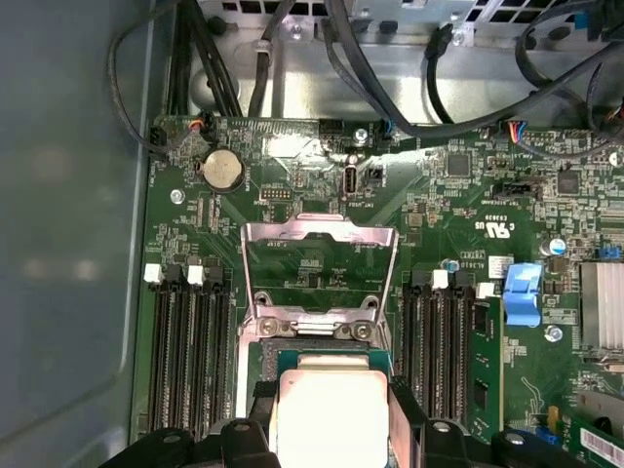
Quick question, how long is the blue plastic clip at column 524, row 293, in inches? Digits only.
1.2
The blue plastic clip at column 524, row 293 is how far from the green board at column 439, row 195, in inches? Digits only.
2.5
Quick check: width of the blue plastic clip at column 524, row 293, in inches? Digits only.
0.7
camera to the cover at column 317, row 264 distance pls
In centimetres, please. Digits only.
19.8
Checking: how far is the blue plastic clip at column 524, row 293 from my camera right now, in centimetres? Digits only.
19.2
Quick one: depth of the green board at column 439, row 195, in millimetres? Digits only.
201
